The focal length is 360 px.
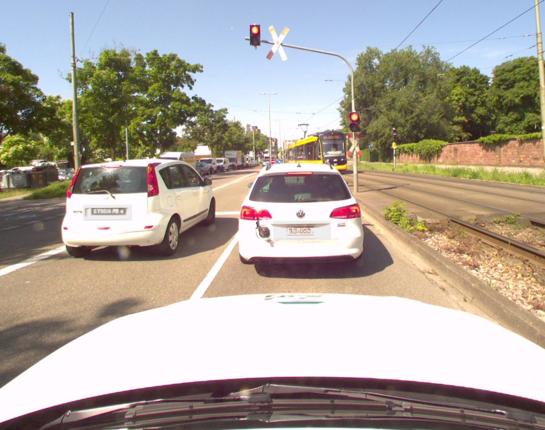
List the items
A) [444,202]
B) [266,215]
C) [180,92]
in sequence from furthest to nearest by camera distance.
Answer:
[180,92], [444,202], [266,215]

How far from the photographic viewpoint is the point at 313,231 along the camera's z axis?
486cm

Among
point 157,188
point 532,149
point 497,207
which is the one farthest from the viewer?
point 532,149

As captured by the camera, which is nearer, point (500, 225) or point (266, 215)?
point (266, 215)

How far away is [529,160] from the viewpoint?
71.0ft

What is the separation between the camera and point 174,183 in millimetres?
6239

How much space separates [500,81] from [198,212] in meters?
86.7

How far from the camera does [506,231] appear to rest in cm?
649

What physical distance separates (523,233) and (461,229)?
1285 mm

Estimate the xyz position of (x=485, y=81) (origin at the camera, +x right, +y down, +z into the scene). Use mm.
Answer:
(45982, -28123, 72493)

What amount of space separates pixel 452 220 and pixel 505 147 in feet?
68.9

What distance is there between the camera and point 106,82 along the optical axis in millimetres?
22638

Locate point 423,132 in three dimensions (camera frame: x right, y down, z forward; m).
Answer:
(23.98, -12.81, 55.06)

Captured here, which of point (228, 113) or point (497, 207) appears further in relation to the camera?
point (228, 113)

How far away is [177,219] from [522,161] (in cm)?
2408

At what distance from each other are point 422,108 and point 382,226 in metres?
45.4

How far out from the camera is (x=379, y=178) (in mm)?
20734

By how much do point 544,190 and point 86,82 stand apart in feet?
82.2

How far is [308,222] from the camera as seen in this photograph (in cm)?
461

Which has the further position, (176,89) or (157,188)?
(176,89)

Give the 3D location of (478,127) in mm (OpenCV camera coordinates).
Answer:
(44852, -18756, 74793)

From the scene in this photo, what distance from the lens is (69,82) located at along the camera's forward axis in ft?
78.6

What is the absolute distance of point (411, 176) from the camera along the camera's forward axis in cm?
2173
